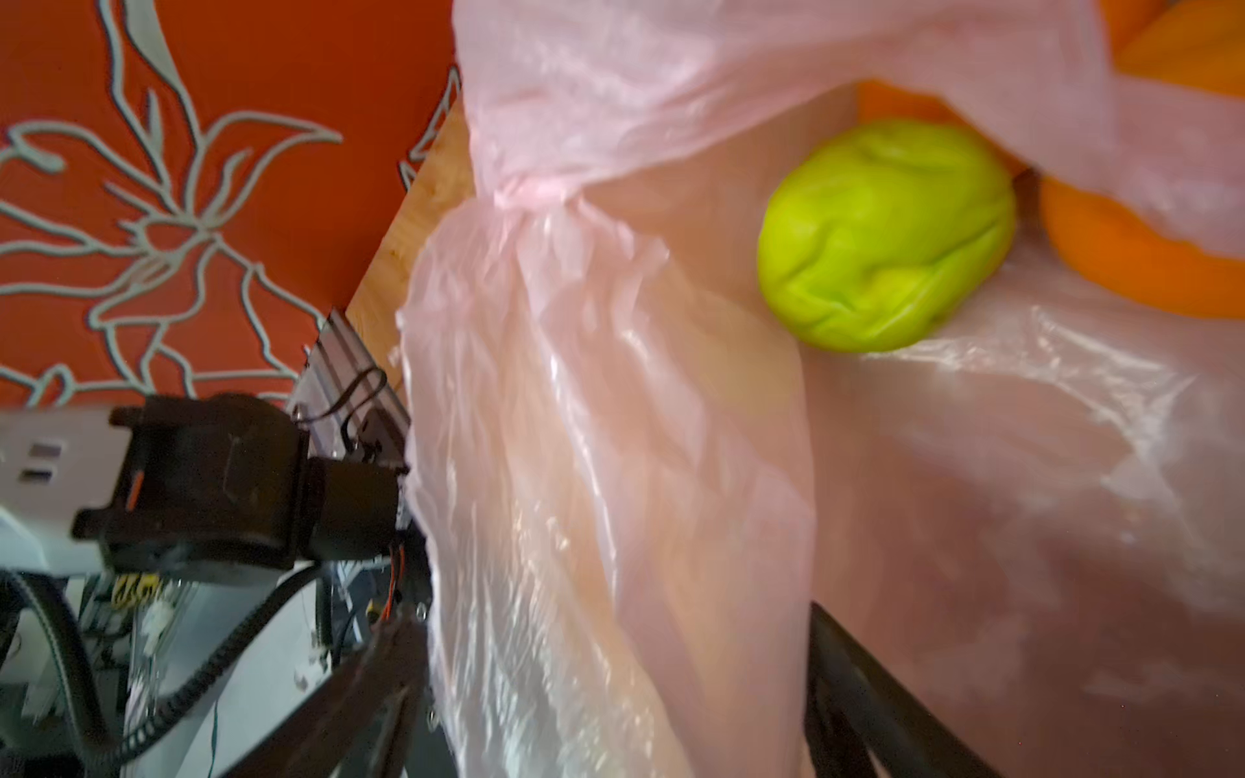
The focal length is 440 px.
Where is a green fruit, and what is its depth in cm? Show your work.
Pixel: (882, 242)
Endpoints: (810, 154), (955, 307)
Size in the image = sqrt((955 - 810)**2 + (307 - 154)**2) = 211 px
Real size ~ 5.8 cm
Depth = focal length * real size / size in the image = 440 * 5.8 / 211 = 12.1 cm
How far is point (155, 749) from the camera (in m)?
0.45
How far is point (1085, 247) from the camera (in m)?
0.12
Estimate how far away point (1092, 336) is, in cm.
13.2
